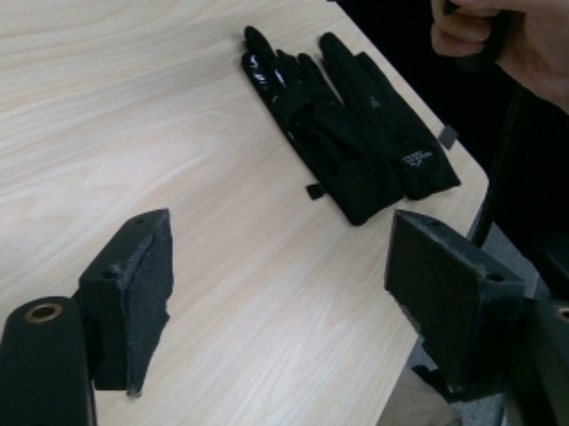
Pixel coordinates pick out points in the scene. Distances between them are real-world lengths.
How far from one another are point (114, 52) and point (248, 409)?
0.274 meters

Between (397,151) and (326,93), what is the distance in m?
0.098

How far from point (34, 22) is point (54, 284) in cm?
19.6

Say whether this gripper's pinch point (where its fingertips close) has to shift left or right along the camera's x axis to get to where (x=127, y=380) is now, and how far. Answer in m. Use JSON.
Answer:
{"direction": "left", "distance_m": 0.023}

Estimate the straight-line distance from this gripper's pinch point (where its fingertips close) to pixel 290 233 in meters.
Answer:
0.192

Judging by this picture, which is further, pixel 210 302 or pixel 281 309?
pixel 281 309

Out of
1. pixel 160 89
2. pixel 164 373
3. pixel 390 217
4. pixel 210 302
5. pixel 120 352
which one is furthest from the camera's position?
pixel 390 217

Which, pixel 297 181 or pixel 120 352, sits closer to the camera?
pixel 120 352

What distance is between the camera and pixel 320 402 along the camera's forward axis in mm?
258

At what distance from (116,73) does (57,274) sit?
0.526ft

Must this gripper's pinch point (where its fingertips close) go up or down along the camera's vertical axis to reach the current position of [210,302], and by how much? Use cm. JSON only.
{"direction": "down", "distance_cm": 5.1}

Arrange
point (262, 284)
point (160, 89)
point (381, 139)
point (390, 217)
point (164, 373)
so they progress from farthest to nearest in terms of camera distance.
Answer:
1. point (381, 139)
2. point (390, 217)
3. point (160, 89)
4. point (262, 284)
5. point (164, 373)

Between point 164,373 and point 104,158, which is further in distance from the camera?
point 104,158

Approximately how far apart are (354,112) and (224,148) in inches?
6.72

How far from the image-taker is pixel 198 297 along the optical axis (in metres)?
0.243

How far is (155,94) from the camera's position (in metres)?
0.292

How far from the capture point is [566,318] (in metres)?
0.070

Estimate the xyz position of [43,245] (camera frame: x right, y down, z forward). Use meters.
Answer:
(-0.136, 0.019, 0.205)

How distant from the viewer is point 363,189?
1.163 ft

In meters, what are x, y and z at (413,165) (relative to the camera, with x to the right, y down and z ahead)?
(0.134, -0.050, 0.421)

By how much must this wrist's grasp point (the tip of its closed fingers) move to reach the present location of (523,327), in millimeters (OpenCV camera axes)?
(44, 13, -40)

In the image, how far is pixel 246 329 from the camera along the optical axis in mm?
251

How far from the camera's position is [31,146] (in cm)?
22.4

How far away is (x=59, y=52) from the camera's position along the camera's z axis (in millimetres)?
262

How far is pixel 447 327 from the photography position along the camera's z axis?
84 millimetres

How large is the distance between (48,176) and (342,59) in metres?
0.332

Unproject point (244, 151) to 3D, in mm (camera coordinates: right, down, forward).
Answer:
(-34, -51, 317)
